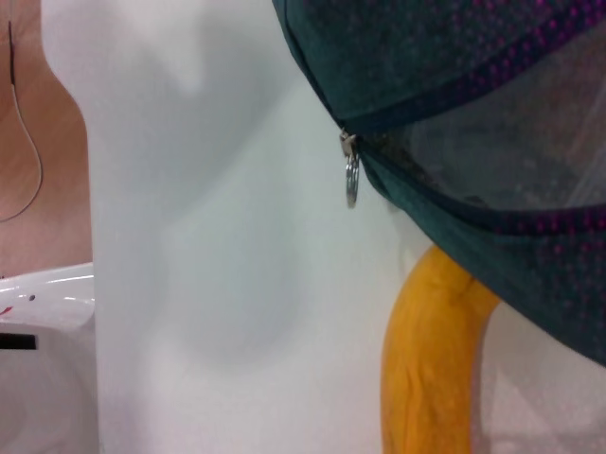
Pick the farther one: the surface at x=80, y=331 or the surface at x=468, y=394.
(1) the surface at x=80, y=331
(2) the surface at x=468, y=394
(1) the surface at x=80, y=331

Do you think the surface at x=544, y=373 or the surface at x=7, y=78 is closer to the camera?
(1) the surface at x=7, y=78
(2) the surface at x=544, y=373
(2) the surface at x=544, y=373

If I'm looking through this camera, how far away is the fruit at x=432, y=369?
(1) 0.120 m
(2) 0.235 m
(2) 0.235 m

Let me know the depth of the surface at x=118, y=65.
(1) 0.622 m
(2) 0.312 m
(2) 0.312 m

